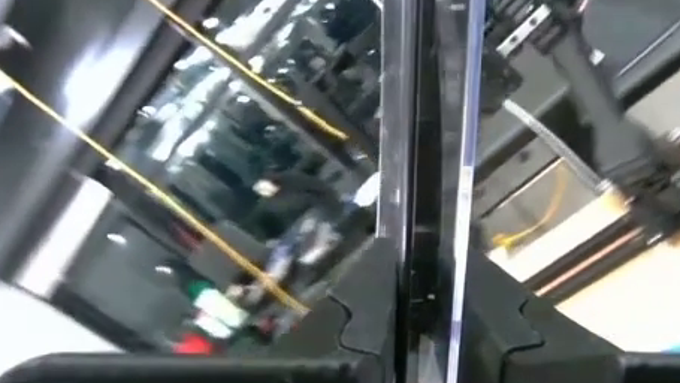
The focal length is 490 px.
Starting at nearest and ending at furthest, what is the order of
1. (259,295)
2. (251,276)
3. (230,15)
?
(259,295) → (251,276) → (230,15)

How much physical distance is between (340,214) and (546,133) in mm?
1432

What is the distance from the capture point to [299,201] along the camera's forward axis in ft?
13.096

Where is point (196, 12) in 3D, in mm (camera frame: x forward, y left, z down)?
(3636, 1071, -1339)

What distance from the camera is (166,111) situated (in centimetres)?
396.1

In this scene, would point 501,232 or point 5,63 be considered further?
point 5,63

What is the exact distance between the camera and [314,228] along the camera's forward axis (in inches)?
100.71

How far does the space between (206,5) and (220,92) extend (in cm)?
65.0

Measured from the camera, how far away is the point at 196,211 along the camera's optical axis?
4.222m

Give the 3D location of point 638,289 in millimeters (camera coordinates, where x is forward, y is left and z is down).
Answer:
(690, -440, 144)

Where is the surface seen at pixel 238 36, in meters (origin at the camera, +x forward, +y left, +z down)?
(3.669, 0.765, -1.172)

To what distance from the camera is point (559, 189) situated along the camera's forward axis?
2.649 m

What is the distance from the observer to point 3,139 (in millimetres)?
4014

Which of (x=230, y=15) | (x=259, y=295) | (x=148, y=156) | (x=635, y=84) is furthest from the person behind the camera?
(x=148, y=156)

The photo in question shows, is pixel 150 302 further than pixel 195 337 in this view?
Yes

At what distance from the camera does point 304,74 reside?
12.089 feet

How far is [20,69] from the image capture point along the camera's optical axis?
3.891 m

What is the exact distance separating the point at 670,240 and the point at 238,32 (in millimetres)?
3463

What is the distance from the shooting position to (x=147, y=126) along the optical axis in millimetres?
4021

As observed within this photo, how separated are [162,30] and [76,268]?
6.999 feet

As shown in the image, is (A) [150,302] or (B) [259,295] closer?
(B) [259,295]

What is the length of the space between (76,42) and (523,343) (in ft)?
14.449

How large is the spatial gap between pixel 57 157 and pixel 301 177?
2.056 meters
